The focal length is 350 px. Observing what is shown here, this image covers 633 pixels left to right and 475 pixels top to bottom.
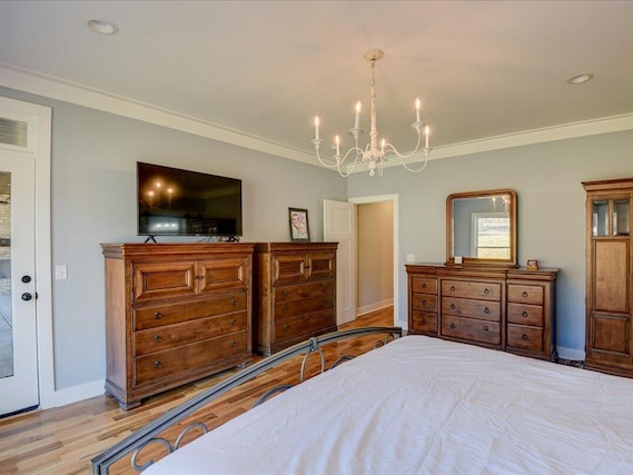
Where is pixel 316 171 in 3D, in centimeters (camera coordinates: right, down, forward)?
(1, -101, 530)

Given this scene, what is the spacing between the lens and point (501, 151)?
4.25 meters

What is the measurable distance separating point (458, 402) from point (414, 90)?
2455mm

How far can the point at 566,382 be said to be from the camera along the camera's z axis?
1530 millimetres

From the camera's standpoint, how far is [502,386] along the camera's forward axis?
1509mm

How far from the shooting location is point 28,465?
85.2 inches

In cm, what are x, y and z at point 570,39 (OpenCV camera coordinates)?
(161, -125, 212)

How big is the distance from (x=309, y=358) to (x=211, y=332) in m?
1.15

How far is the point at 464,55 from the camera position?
7.65 ft

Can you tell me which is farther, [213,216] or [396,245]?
[396,245]

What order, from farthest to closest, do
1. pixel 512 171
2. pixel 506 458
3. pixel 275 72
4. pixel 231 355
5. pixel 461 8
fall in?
pixel 512 171
pixel 231 355
pixel 275 72
pixel 461 8
pixel 506 458

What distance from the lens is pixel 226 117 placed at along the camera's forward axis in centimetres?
366

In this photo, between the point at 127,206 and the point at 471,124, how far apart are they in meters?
3.62

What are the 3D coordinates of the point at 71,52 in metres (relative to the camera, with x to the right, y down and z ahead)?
(-1.66, -1.26, 2.42)

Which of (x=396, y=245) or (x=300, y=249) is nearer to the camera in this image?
(x=300, y=249)

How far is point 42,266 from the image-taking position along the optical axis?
9.35ft

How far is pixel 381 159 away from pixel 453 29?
2.88 ft

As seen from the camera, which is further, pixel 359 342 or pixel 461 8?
pixel 359 342

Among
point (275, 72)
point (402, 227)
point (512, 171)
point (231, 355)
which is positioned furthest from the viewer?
point (402, 227)

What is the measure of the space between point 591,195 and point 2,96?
16.8 feet

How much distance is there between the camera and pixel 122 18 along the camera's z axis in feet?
6.62

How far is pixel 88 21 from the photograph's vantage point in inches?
81.4

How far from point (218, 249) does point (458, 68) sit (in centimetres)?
257
